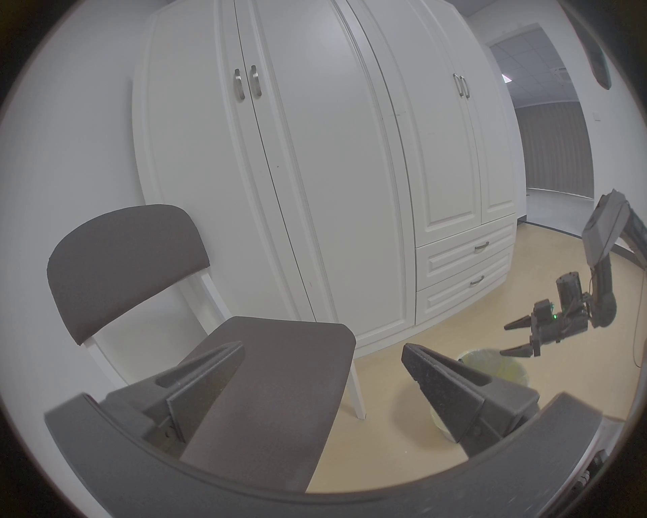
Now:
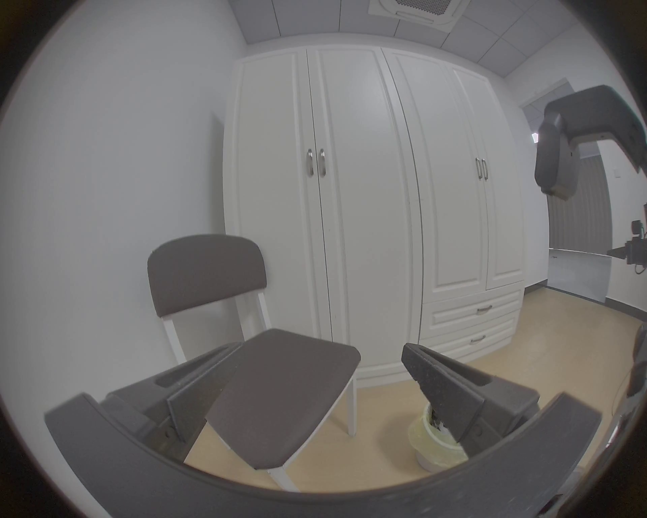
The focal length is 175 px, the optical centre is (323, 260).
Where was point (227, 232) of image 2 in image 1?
[147, 201]
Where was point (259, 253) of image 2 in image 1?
[191, 222]
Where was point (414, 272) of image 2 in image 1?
[401, 209]
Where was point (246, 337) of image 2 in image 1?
[207, 331]
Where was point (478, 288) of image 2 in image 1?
[474, 223]
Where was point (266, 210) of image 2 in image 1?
[188, 160]
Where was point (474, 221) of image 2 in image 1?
[462, 144]
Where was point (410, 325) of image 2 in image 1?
[405, 277]
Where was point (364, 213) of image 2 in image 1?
[323, 136]
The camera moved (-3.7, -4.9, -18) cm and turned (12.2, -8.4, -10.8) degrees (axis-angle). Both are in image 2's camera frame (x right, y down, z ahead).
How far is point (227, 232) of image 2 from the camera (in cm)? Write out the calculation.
Match in image 1: (147, 201)
Lens distortion: too large to triangulate
Depth: about 64.9 cm
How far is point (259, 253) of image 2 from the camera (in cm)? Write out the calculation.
Match in image 1: (191, 222)
Lens distortion: too large to triangulate
Depth: about 63.5 cm
